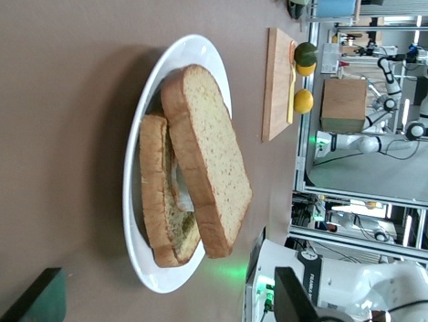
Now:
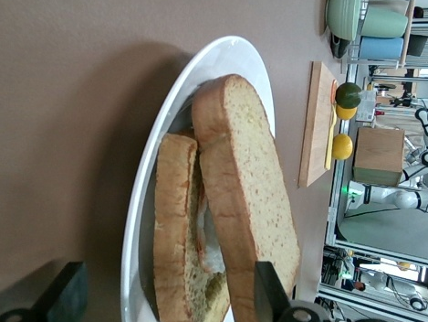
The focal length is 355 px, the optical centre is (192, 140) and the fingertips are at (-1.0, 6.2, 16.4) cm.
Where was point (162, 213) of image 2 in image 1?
[146, 171]
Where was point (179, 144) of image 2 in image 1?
[154, 123]
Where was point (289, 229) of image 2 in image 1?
[242, 176]
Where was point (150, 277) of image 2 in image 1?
[141, 216]
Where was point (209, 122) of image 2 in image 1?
[174, 105]
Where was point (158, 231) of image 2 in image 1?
[144, 184]
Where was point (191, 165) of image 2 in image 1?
[163, 136]
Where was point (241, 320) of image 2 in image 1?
[205, 237]
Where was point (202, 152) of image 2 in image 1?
[170, 126]
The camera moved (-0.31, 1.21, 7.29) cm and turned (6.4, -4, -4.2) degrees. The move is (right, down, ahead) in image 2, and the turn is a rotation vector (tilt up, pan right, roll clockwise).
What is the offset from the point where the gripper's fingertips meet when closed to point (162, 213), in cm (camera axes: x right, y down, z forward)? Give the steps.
In image 1: (146, 171)
Lens distortion: small
With the camera's turn undone = (146, 171) rotated by (-6.4, 4, 4.2) degrees = (167, 209)
Parallax in x = 167 - 162 = 5 px, too small to triangulate
Depth ≈ 17.6 cm
Right of the camera = (x - centre x) · depth / focal length = (162 - 192) · 17.6 / 355 = -1.5 cm
Down from the camera = (y - centre y) · depth / focal length = (213 - 140) · 17.6 / 355 = 3.6 cm
Offset = (right, down, depth) - fingertips = (-1.5, 3.6, 17.6) - (-1.0, 6.2, 16.4) = (-0.5, -2.6, 1.2) cm
Would the fingertips close on that exact spot? no
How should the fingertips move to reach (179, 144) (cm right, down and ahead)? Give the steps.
In image 1: (154, 123)
Lens distortion: small
With the camera's turn undone = (154, 123) rotated by (-6.4, 4, 4.2) degrees = (179, 161)
Parallax in y = 161 - 144 = 17 px
Pixels from centre = 161 - 140 = 21 px
Depth = (focal length · move down - pixels from centre · move ahead) / parallax = (355 · 1.21 - 21 · 7.29) / 17 = (429.55 - 153.09) / 17 = 276.46 / 17 = 16.3 cm
Right of the camera = (x - centre x) · depth / focal length = (179 - 192) · 16.3 / 355 = -0.6 cm
Down from the camera = (y - centre y) · depth / focal length = (144 - 140) · 16.3 / 355 = 0.2 cm
Offset = (right, down, depth) - fingertips = (-0.6, 0.2, 16.3) - (-1.0, 6.2, 16.4) = (0.4, -6.0, -0.1) cm
Would the fingertips close on that exact spot? no
